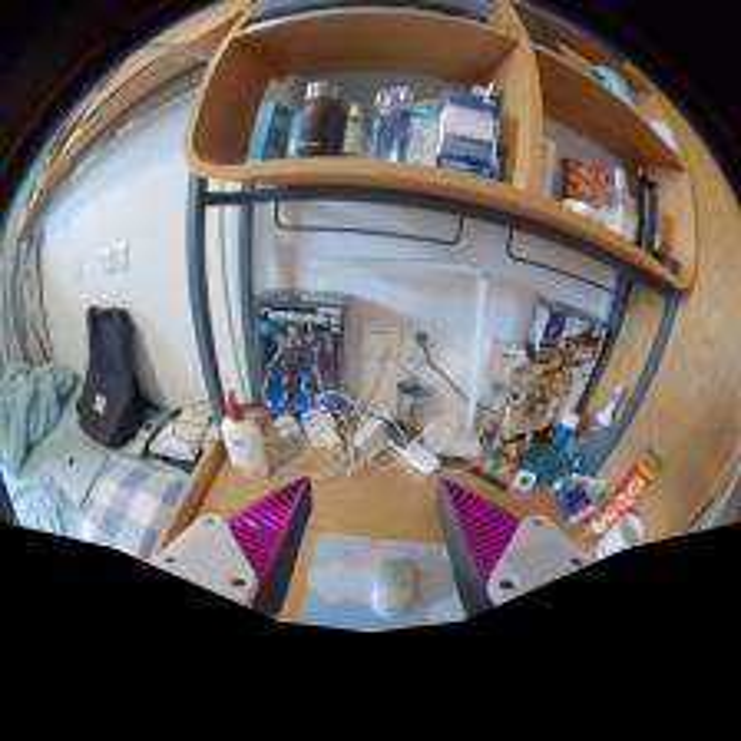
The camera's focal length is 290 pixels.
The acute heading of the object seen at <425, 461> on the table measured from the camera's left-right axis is 44°.
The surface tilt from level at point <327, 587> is 2°.
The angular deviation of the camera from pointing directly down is 58°.
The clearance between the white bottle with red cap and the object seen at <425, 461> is 25.8 centimeters.
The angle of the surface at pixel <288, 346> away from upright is 0°.
